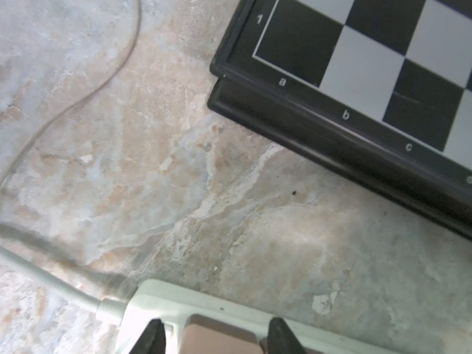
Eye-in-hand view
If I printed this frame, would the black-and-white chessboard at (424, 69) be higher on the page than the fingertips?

yes

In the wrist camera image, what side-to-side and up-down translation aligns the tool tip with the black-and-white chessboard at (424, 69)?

right 0.117 metres / up 0.093 metres

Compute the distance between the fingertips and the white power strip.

~0.038 metres

